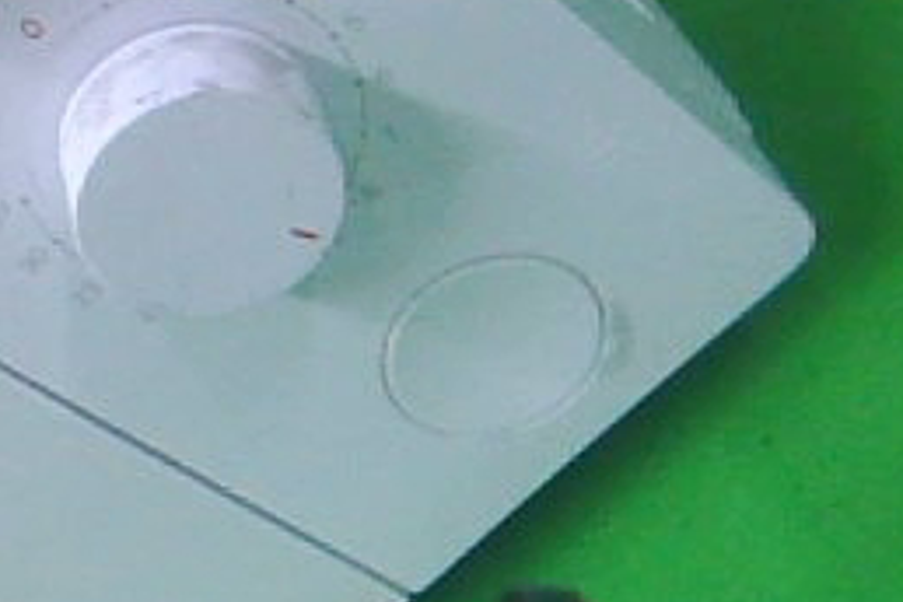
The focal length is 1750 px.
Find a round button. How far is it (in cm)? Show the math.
Position in the image: (488, 355)
Edges: (386, 344), (603, 344)
Size in the image = 603 - 386 = 217 px
Real size: about 3.4 cm
Depth = focal length * real size / size in the image = 1750 * 3.4 / 217 = 27.4 cm
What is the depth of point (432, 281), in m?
0.258
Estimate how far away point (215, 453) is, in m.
0.273
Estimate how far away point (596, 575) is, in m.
0.290
